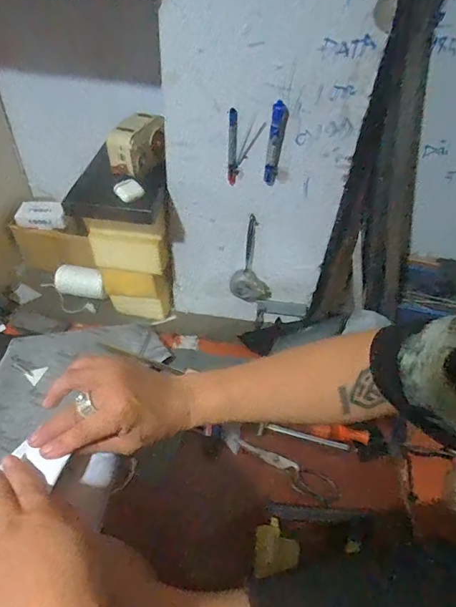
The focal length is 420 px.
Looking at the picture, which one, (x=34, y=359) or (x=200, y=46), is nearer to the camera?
(x=200, y=46)

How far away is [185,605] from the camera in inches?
14.81

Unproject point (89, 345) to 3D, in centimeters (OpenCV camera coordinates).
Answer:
(-29.0, 8.8, 86.2)

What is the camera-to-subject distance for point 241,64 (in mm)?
631

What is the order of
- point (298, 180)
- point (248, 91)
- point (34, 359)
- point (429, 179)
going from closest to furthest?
point (248, 91) → point (298, 180) → point (34, 359) → point (429, 179)

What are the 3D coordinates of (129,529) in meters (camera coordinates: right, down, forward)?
(-0.167, 0.384, 0.700)

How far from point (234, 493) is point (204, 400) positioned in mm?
399

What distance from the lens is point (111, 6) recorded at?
2.031ft

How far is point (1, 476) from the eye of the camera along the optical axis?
0.372 m

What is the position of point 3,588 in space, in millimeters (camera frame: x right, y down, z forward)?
(-159, 201, 287)

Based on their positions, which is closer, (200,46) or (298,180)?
(200,46)

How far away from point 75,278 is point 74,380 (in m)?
0.649

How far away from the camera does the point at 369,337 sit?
0.421 m

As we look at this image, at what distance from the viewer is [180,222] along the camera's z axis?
83.3 centimetres

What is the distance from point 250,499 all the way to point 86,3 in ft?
2.774

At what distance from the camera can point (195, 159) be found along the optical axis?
747 mm

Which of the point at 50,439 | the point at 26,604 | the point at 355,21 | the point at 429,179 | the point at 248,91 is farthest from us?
the point at 429,179

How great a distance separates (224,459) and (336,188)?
1.717ft

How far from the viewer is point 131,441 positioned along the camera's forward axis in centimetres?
40.1

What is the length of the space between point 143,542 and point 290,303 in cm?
55.0

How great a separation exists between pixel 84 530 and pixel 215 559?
438 millimetres

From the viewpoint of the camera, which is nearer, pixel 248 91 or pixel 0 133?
pixel 248 91

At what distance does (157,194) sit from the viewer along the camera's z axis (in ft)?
2.580
